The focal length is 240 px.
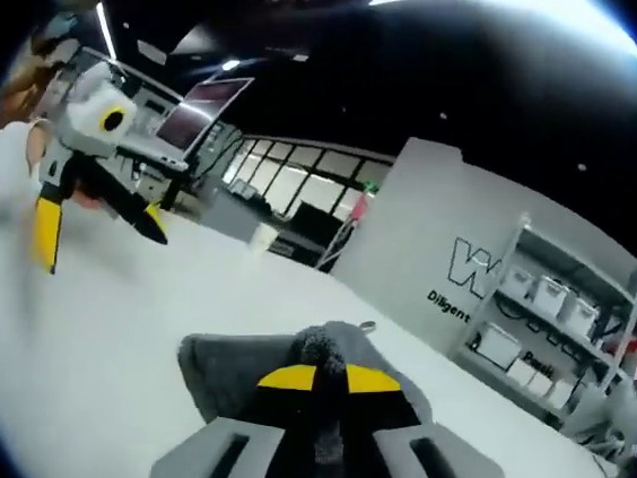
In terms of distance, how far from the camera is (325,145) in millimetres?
4629

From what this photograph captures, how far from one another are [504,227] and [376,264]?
1.560 metres

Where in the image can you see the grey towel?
(219,374)

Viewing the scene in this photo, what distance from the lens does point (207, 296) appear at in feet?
0.975

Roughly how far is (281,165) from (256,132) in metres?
1.721

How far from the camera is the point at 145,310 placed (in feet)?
0.613

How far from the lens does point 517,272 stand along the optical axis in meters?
1.457

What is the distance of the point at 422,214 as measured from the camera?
8.398 feet

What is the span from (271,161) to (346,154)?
7.364 ft

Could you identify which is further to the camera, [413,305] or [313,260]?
[313,260]

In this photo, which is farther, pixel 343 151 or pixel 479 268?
pixel 343 151

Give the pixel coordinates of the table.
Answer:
(83, 347)

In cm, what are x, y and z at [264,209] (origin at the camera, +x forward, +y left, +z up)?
(274.2, 62.6, 34.8)

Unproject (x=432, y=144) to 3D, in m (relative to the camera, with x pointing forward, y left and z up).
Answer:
(2.677, -1.455, 1.252)

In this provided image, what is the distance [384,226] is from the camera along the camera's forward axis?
9.005 ft

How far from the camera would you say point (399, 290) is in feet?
8.169

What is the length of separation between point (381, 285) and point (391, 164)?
2.119 m

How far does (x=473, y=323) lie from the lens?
146.2 cm
